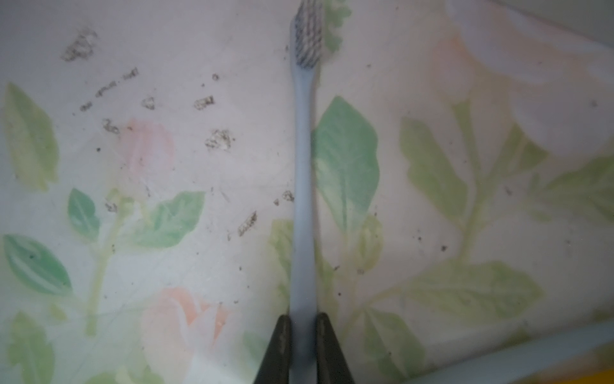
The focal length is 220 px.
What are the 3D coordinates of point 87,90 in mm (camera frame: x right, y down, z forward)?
(-94, -45, 94)

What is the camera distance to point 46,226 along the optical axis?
0.098 m

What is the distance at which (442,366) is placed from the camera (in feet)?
0.326

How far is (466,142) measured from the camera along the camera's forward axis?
93 mm

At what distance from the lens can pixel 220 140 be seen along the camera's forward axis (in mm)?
94

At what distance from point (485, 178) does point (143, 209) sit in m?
0.152

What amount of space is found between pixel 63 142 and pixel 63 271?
5.5 centimetres

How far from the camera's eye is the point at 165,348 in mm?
101

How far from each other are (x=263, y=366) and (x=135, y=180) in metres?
0.089

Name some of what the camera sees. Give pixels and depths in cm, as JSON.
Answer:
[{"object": "toothbrush", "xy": [302, 173], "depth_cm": 9.4}]

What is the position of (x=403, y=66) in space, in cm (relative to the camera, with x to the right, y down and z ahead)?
(4.3, -5.3, 9.1)

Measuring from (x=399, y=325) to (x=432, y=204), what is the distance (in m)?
0.054

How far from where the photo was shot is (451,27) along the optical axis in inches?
3.54

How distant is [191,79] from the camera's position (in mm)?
93

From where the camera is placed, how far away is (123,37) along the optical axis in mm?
92
